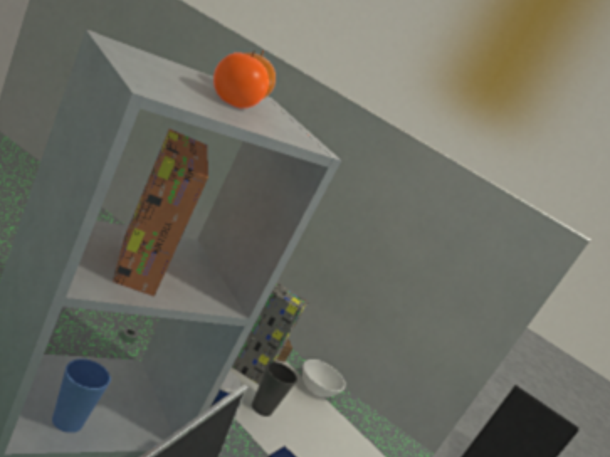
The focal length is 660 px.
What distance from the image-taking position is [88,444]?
1.070 metres

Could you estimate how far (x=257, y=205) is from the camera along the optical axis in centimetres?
110.4

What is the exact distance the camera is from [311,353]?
75.76 inches

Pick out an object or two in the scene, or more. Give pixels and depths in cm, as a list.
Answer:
- cup [79,397]: 103.5 cm

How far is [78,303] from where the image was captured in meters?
0.896

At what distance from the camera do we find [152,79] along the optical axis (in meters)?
0.878

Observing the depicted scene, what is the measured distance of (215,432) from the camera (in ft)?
3.414

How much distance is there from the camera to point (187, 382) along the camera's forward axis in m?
1.179

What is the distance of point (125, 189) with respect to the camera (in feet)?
6.998
